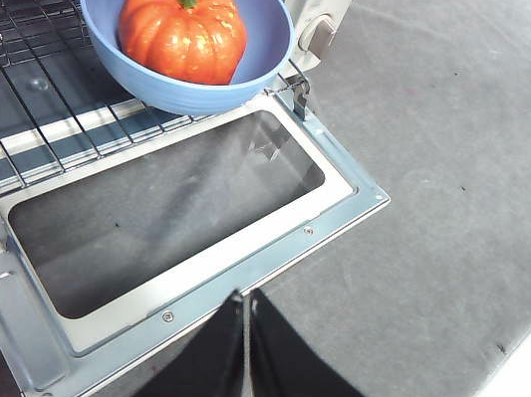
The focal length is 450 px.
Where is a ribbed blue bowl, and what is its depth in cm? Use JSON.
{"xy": [260, 16], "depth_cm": 34.3}
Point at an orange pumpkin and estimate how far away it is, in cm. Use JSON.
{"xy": [182, 30], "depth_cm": 29.0}
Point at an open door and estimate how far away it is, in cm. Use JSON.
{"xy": [341, 188], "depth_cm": 36.8}
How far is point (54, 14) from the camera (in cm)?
41.6
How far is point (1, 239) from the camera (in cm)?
28.1
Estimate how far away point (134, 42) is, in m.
0.294
